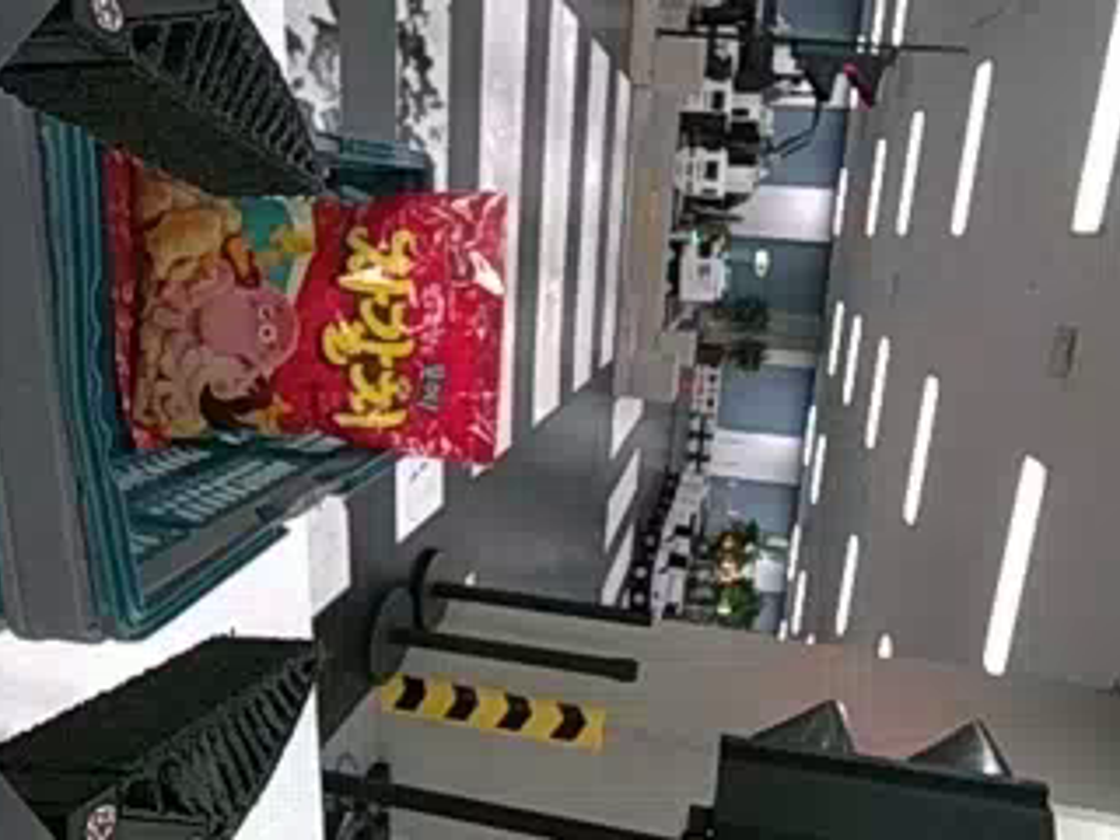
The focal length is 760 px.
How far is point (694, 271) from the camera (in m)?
8.992
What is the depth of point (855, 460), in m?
9.405
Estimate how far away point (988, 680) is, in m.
2.932
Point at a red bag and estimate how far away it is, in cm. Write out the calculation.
Pixel: (309, 306)
Endpoints: (118, 300), (502, 317)
Apparent size = sqrt((502 - 118)^2 + (317 - 300)^2) = 384 px
Physical size: about 22.8 cm
Distance = focal length * physical size / apparent size = 760 * 22.8 / 384 = 45.1 cm
